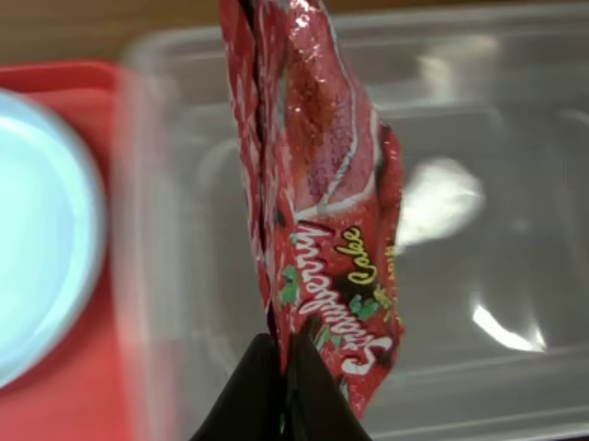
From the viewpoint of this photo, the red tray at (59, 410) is 26.9 cm away.
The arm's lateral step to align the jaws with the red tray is 12.3 cm left.
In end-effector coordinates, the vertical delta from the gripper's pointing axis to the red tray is 15.9 cm down.
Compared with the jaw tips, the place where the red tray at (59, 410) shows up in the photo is lower.
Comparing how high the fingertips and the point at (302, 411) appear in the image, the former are higher.
